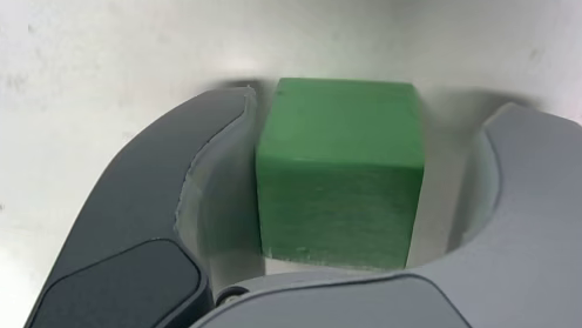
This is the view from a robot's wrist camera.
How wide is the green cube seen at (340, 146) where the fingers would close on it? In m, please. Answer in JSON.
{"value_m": 0.039}

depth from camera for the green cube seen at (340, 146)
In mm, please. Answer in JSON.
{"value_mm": 113}

